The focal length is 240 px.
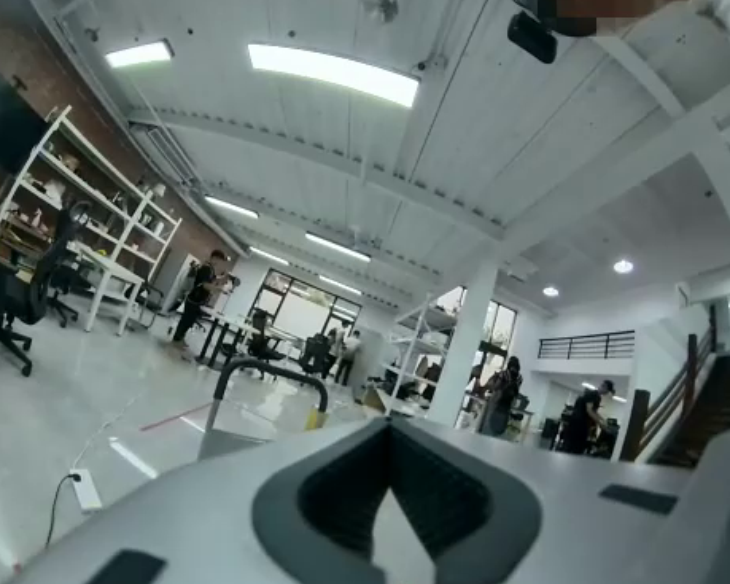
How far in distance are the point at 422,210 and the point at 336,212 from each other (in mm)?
1466

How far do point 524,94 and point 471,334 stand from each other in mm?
2270

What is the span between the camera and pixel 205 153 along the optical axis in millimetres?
3279

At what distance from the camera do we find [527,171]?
1663mm

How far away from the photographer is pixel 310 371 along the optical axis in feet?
15.152

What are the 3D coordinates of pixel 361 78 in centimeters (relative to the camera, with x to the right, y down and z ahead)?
(-5.0, -127.1, 117.8)

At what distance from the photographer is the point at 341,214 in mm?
3713

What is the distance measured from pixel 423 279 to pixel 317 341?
236.5 centimetres

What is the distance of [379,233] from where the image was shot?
3.822 m

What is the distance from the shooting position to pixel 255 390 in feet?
10.250

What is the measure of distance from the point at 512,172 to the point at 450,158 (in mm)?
571

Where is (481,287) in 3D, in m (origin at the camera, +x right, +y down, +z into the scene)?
(1.366, -0.064, 2.636)

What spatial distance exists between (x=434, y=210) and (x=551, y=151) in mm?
1245

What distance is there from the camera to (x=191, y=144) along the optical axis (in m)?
3.091

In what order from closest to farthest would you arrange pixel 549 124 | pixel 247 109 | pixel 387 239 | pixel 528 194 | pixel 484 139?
pixel 549 124, pixel 484 139, pixel 528 194, pixel 247 109, pixel 387 239

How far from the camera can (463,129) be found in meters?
1.622

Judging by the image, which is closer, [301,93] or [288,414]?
[301,93]

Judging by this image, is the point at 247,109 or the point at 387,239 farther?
the point at 387,239

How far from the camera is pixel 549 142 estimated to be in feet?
4.373

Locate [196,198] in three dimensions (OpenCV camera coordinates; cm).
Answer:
(-342.4, -189.7, 426.9)

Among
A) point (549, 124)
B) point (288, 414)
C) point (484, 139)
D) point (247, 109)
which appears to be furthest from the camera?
point (288, 414)

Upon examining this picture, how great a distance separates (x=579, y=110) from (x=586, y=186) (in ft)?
1.903

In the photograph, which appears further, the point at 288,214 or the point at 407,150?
the point at 288,214
